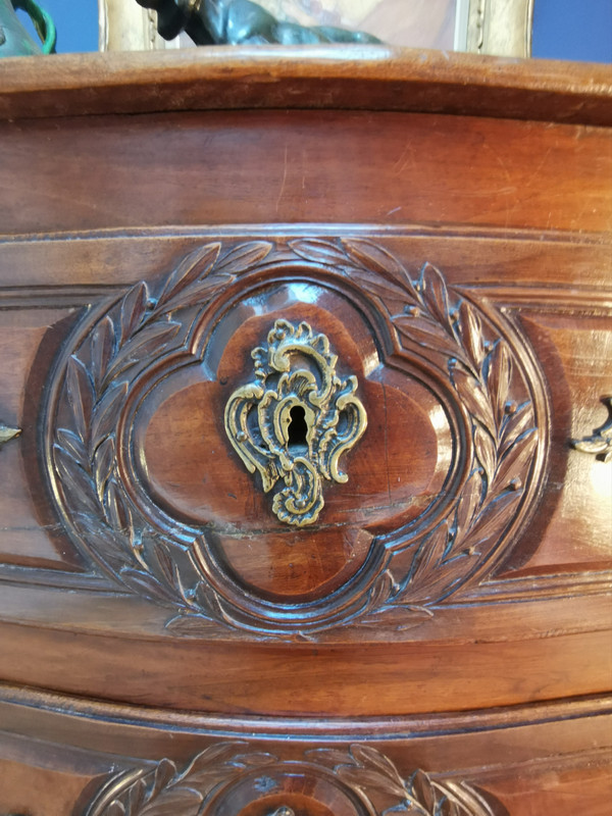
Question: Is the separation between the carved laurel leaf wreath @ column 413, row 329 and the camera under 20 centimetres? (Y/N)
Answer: N

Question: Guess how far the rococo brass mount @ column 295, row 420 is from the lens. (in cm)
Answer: 33.0 centimetres

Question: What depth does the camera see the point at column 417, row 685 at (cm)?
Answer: 36.0 centimetres

